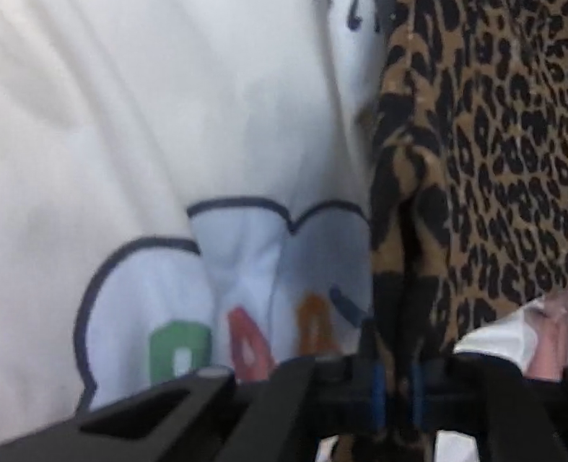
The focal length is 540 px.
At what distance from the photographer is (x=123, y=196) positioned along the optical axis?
0.480ft

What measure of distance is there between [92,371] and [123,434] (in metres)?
0.068

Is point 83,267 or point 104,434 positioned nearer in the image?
point 104,434

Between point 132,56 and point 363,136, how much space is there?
0.322ft

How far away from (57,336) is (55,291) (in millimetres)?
12

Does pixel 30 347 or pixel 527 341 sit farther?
pixel 527 341

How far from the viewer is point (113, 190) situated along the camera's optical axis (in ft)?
0.475

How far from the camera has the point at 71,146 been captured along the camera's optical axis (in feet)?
0.446

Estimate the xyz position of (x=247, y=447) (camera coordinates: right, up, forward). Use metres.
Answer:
(-0.006, -0.031, 0.073)

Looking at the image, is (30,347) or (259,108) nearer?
(30,347)

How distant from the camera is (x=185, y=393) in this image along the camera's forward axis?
9.1 centimetres

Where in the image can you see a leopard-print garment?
(491, 59)

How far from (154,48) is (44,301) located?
79mm

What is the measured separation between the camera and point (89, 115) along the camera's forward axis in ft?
0.453

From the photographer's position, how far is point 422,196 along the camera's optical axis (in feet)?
0.451

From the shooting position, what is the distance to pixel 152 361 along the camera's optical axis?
6.11 inches

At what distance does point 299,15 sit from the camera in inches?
7.50

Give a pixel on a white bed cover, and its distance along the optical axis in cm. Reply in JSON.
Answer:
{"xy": [36, 23], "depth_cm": 12.4}

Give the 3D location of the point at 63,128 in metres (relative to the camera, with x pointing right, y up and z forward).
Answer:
(-0.060, 0.026, 0.133)
